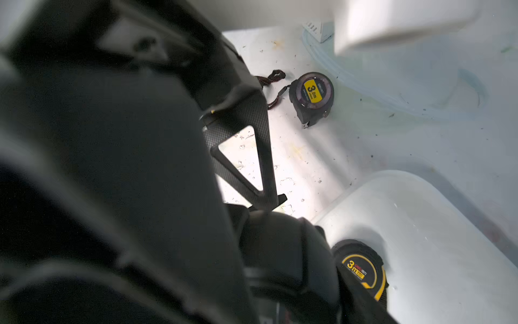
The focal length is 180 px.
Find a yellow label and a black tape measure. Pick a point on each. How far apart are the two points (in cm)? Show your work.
Yellow label: pixel (310, 85), depth ~ 25.3 cm
Black tape measure: pixel (357, 257), depth ~ 20.6 cm
Gap across the image ~ 20.4 cm
Depth gap = 25.3 - 20.6 = 4.7 cm
Straight-line distance = sqrt(gap across the image**2 + depth gap**2) = sqrt(20.4**2 + 4.7**2) = 20.9 cm
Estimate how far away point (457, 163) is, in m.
0.233
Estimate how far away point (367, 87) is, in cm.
27.3
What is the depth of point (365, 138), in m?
0.261
